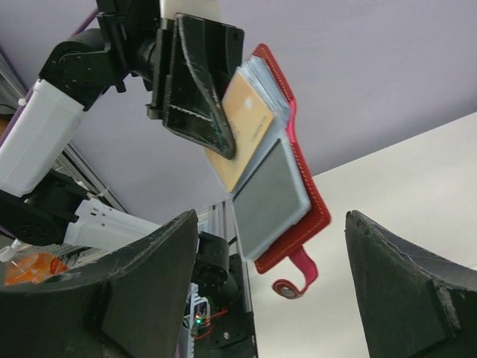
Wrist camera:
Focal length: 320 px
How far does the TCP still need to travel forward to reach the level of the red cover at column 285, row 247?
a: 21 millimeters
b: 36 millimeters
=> a: 21 millimeters
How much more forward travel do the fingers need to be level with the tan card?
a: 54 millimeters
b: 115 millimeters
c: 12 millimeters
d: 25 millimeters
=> b: 115 millimeters
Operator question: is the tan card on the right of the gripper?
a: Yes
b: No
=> b: No
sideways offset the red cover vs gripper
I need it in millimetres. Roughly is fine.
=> Right 10 millimeters.
